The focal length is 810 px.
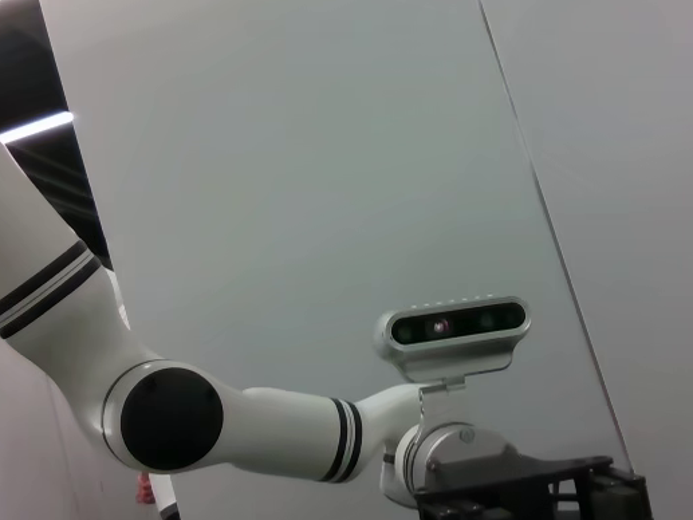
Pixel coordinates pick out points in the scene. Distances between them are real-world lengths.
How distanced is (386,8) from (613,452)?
44.1 cm

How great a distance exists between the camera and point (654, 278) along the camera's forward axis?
0.70 meters

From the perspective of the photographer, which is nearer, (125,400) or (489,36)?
(125,400)

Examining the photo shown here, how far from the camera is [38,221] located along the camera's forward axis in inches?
17.94

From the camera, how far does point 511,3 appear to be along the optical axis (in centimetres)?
73.0

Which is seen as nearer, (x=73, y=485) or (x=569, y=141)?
(x=569, y=141)

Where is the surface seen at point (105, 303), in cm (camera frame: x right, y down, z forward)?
(-13.6, 2.5, 46.8)

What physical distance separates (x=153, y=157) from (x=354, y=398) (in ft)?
0.94

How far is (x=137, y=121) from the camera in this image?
755 mm

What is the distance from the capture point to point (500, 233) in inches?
28.14

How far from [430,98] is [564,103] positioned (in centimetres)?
11.9

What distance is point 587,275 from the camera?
2.313 feet

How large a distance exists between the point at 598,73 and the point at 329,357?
349 mm

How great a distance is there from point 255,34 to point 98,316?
0.38 metres

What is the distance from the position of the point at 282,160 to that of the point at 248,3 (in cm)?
14.8

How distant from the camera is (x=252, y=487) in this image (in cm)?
72.2

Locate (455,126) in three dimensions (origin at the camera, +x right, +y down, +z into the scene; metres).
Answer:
(0.098, -0.120, 0.727)

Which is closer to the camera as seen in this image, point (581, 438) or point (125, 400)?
point (125, 400)

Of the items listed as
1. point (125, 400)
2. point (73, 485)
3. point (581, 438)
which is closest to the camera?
point (125, 400)

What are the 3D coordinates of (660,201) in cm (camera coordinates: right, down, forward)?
(27.5, -5.1, 70.5)

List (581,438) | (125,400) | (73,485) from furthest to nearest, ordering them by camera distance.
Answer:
(73,485) > (581,438) > (125,400)

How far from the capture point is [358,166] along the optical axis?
732mm

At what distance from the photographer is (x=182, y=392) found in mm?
465
